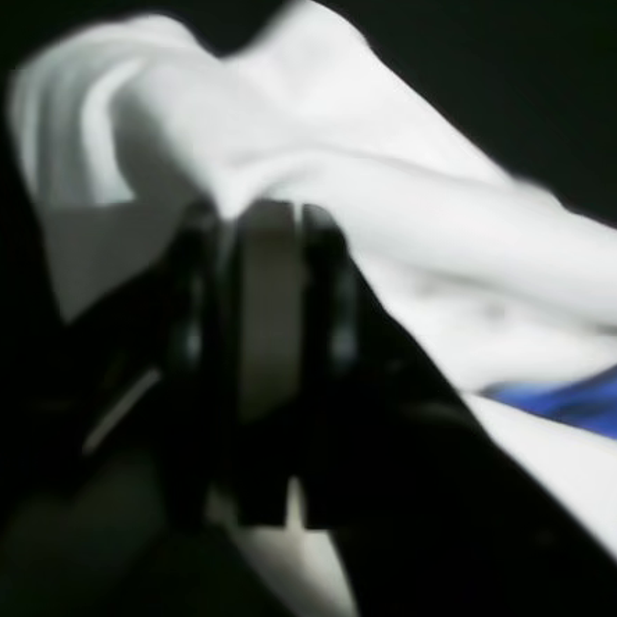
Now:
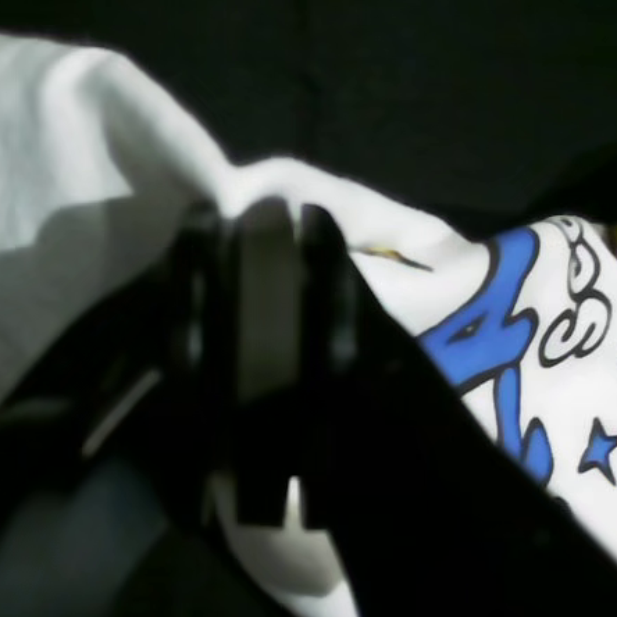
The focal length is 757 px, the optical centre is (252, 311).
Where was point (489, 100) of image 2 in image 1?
[506, 86]
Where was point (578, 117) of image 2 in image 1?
[606, 100]
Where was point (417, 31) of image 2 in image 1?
[424, 15]
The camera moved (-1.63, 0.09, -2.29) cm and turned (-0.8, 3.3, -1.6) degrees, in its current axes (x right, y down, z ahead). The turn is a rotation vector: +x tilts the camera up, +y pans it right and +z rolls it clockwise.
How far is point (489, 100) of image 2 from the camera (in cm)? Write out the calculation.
Same point in image 1: (506, 86)
Lens distortion: small
Corrected for the turn = (506, 86) rotated by (0.8, -3.3, 1.6) degrees = (465, 85)
Disparity in x = 465 − 489 = -24 px
Pixels from centre = 465 − 252 = 213 px
Depth = (focal length × move right − pixels from centre × move ahead) ÷ disparity = (757 × (-1.63) − 213 × (-2.29)) ÷ (-24) = (-1233.91 − (-487.77)) ÷ (-24) = -746.14 ÷ (-24) = 31.1 cm
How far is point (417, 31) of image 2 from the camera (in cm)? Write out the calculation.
Same point in image 1: (424, 15)
Lens distortion: small
Corrected for the turn = (424, 15) rotated by (0.8, -3.3, 1.6) degrees = (388, 11)
Disparity in x = 388 − 417 = -29 px
Pixels from centre = 388 − 252 = 136 px
Depth = (focal length × move right − pixels from centre × move ahead) ÷ disparity = (757 × (-1.63) − 136 × (-2.29)) ÷ (-29) = (-1233.91 − (-311.44)) ÷ (-29) = -922.47 ÷ (-29) = 31.8 cm
